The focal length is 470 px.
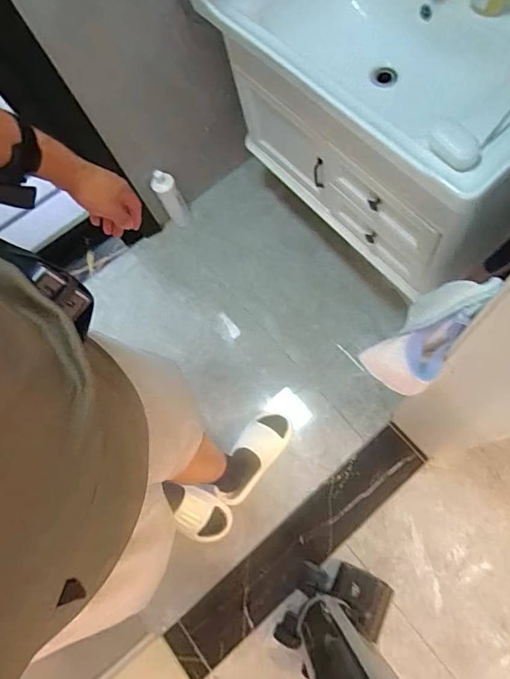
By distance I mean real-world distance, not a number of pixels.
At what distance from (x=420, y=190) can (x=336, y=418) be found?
2.761ft

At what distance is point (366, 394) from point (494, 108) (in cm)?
89.1

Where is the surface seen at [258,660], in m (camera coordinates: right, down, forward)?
(0.015, 0.868, 1.351)

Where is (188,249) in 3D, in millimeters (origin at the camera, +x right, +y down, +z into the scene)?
(-241, -337, 1727)

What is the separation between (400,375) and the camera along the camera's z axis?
80.6cm

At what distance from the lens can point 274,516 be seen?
1.432 meters

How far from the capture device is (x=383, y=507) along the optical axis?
1.387 metres

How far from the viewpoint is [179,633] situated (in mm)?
1374

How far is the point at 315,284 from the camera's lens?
1596mm

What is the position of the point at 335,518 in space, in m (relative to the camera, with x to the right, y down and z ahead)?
(0.238, 0.516, 1.398)

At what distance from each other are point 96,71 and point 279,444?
1.292 m

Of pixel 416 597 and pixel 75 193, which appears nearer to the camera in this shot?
pixel 75 193

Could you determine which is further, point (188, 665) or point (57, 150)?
point (188, 665)

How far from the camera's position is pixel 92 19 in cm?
136.7

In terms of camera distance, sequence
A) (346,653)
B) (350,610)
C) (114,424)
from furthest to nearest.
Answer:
1. (350,610)
2. (346,653)
3. (114,424)

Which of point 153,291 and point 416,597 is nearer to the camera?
point 416,597

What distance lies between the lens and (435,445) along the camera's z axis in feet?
4.515

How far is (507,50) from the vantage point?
2.778 ft

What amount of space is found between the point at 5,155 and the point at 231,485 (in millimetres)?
1075

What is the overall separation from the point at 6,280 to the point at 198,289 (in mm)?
1294

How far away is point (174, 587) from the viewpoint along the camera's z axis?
1.419 m

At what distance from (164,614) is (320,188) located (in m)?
1.259

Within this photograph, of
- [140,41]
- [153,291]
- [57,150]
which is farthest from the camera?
[153,291]
